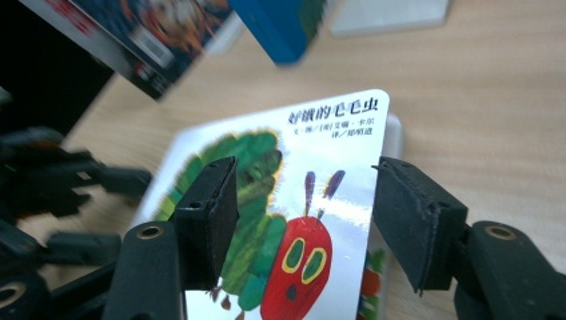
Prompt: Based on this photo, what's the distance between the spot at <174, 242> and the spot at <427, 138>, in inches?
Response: I'd say 5.0 inches.

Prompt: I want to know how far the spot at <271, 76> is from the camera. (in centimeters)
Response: Roughly 24.2 centimeters.

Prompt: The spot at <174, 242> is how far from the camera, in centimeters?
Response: Its depth is about 6.3 centimeters.

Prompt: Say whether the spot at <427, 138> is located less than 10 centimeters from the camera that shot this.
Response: no

